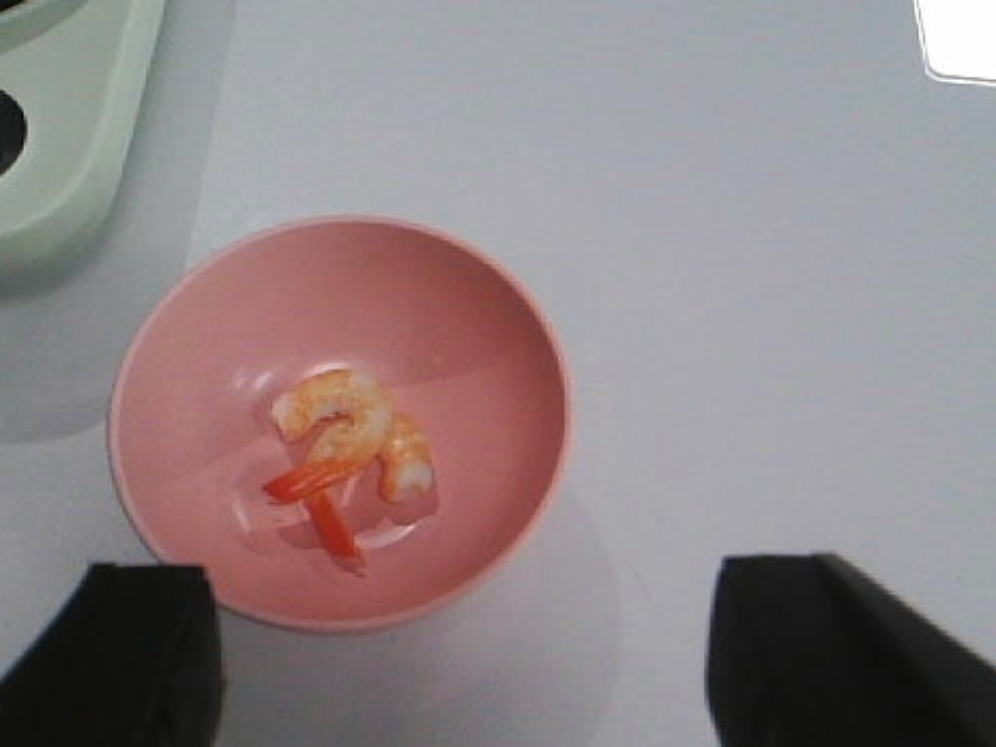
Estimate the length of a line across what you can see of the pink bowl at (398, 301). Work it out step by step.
True span ≈ 13.1 cm
Edge pixels: (110, 423), (567, 423)
Span in the image = 567 − 110 = 457 px
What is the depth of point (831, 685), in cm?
9.2
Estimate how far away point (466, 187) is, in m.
0.426
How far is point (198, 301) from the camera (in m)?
0.333
